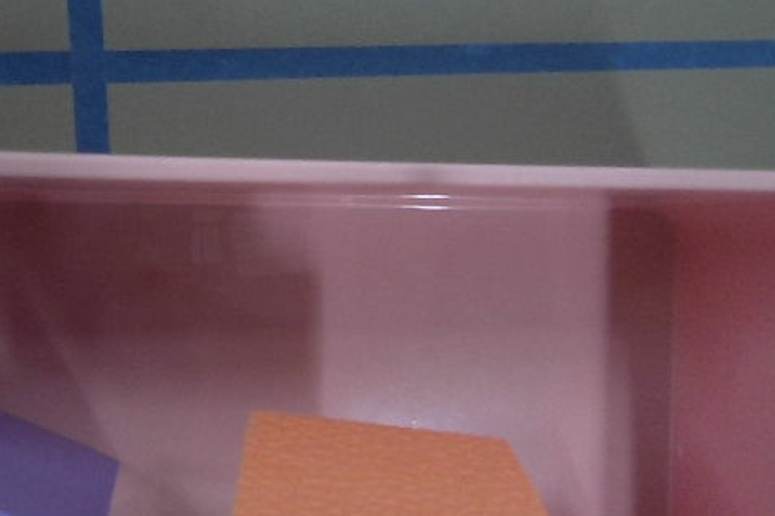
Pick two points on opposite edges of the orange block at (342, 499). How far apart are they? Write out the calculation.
True span ~ 5.2 cm
Endpoints: (235, 499), (539, 499)
Span in the image = 539 - 235 = 304 px
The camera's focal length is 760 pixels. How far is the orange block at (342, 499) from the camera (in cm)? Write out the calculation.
Distance = focal length * true span / span in the image = 760 * 5.2 / 304 = 13.0 cm
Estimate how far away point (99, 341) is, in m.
0.235
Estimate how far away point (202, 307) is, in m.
0.241
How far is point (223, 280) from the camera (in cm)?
24.2
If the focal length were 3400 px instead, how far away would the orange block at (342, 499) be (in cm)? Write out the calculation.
Distance = focal length * true span / span in the image = 3400 * 5.2 / 304 = 58.2 cm
